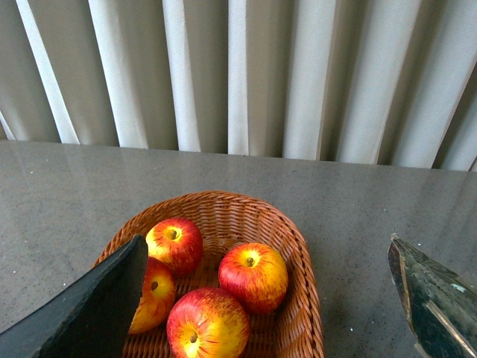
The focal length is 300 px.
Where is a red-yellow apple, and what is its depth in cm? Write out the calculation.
Pixel: (254, 275)
Opposite edges: (229, 252), (283, 298)
Span in the image = sqrt((283 - 229)^2 + (298 - 252)^2) = 71 px
True span: about 7.2 cm
Distance from the camera = focal length * true span / span in the image = 300 * 7.2 / 71 = 30.4 cm
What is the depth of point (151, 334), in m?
0.308
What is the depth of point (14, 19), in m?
0.613
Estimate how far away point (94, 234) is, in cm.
46.4
